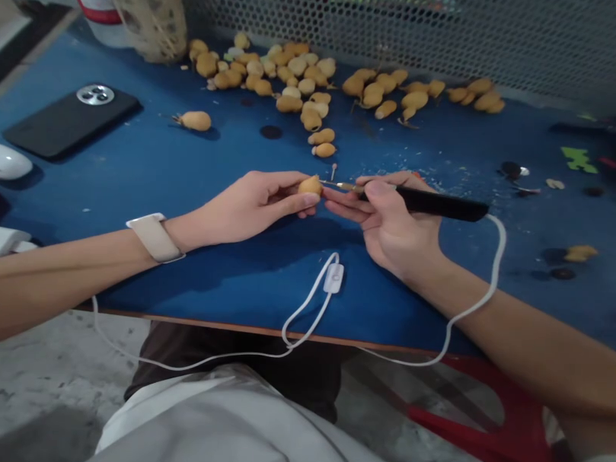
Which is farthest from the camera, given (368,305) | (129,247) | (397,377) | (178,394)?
(397,377)

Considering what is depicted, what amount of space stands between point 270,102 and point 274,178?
246 mm

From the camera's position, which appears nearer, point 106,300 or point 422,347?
point 106,300

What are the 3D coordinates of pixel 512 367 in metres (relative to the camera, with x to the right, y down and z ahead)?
(0.197, 0.180, 0.259)

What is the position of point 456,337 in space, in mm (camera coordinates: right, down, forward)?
(164, 162, 291)

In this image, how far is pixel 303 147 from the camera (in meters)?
0.357

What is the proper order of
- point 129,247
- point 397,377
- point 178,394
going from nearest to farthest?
point 129,247
point 178,394
point 397,377

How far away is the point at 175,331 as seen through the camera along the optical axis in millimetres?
375

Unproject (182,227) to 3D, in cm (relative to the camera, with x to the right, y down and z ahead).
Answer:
(-11.3, -0.5, 19.7)

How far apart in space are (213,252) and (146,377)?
37.9 cm

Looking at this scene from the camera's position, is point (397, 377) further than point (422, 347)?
Yes

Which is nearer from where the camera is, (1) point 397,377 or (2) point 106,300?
(2) point 106,300

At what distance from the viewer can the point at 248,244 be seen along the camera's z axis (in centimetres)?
26.3

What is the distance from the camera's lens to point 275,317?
24.0 cm

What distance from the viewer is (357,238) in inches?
12.08

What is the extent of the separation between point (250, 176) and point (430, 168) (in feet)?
0.984

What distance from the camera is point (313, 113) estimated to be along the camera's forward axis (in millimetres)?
371

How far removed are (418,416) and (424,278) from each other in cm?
118.8

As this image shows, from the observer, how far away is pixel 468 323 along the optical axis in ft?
0.894

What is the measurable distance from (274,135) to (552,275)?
0.445 m

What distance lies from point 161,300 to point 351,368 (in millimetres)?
1094

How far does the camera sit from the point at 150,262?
0.188 m

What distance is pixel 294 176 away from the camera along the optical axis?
247mm
